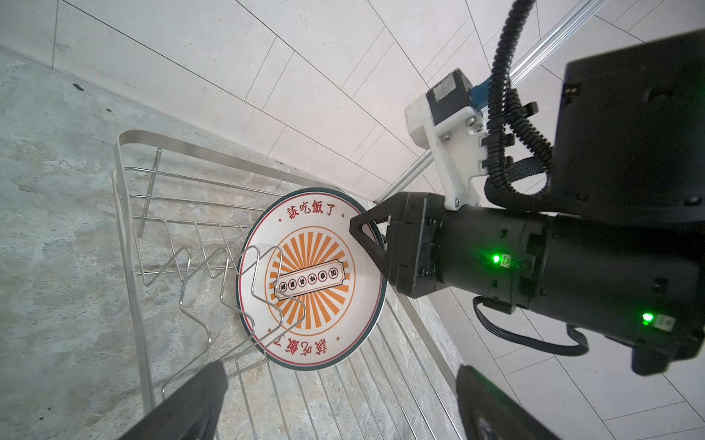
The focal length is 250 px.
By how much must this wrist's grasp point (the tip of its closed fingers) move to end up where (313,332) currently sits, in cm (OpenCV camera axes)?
(-3.1, 5.0, 16.6)

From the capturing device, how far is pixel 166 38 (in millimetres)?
365

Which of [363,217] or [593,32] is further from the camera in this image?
[593,32]

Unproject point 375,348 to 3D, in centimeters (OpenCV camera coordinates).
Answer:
(5.3, 17.8, 39.7)

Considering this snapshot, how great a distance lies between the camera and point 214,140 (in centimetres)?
43.7

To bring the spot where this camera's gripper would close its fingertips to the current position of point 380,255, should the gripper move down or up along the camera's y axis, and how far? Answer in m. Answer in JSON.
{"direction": "up", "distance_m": 0.030}

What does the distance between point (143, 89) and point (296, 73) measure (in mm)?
252

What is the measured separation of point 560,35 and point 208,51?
78.1 cm

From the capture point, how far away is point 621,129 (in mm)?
108

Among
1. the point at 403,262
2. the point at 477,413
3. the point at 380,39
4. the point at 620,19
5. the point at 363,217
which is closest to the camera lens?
the point at 477,413

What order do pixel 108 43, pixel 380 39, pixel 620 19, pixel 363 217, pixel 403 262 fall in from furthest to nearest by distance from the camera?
pixel 620 19 > pixel 380 39 > pixel 108 43 > pixel 363 217 > pixel 403 262

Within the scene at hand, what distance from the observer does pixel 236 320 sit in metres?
0.275

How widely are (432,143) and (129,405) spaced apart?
0.980 feet

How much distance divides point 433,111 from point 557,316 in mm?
152

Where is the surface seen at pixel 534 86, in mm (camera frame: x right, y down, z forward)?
(501, -353, 639)

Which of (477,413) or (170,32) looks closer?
(477,413)

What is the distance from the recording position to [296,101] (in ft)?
1.661

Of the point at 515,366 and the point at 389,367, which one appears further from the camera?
the point at 515,366

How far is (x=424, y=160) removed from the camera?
0.796 metres

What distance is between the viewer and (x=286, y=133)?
55.2 cm

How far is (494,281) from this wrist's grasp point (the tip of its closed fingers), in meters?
0.126

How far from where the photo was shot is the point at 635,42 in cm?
53.4

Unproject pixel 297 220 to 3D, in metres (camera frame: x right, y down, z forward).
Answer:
(-0.052, -0.011, 0.286)

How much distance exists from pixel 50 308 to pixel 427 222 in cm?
28.9

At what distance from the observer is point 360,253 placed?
280 mm

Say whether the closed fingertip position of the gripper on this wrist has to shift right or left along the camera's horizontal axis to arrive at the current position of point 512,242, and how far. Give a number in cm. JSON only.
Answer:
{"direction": "right", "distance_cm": 10.7}

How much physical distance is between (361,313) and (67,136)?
1.186 ft
